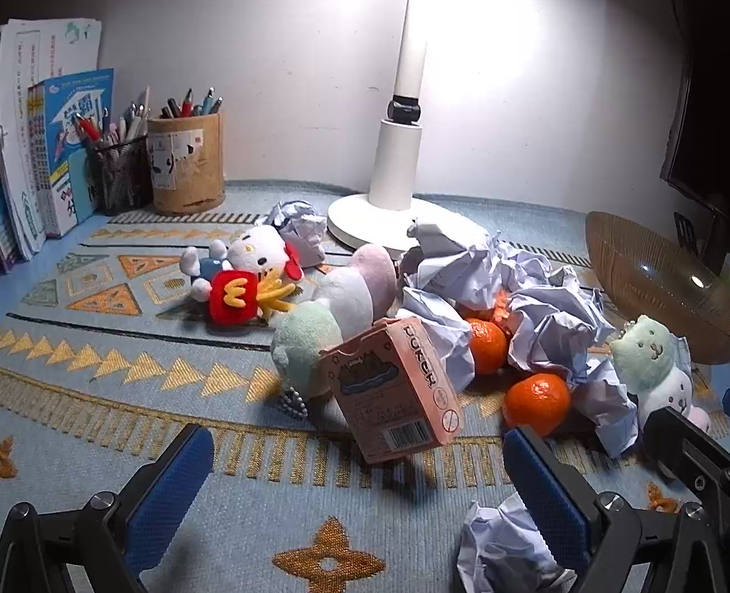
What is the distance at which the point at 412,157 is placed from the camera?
353mm

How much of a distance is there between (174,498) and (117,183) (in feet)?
1.456

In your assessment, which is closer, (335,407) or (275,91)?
(335,407)

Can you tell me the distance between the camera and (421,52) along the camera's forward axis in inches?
11.51

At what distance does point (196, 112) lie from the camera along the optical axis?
1.085 ft

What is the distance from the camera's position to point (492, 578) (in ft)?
0.288

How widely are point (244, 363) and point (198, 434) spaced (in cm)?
10.2

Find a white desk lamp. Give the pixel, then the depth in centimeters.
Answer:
[394,176], 36.2 centimeters

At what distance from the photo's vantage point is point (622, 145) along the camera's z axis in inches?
15.19

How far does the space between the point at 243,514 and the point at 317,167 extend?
40.9 cm

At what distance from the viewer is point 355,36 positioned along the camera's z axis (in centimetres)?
33.6

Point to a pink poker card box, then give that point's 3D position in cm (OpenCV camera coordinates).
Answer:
(394, 391), at (1.2, 3.8, 13.5)

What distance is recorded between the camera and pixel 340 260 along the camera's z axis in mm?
310

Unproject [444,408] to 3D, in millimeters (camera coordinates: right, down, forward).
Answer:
(33, 45, 135)

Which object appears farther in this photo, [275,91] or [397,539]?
[275,91]

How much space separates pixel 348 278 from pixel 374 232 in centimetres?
14.5

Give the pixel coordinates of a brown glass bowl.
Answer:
(665, 278)

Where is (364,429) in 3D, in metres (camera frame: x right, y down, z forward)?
(0.000, 0.058, 0.144)

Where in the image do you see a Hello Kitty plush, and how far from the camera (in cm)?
(247, 278), 21.6 cm

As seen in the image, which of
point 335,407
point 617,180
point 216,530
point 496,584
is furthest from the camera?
point 617,180

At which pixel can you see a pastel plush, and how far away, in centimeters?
[338, 312], 18.0 centimeters

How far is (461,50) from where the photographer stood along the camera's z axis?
1.119 ft

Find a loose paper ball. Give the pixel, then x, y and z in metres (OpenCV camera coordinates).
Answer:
(502, 560), at (0.049, 0.090, 0.088)
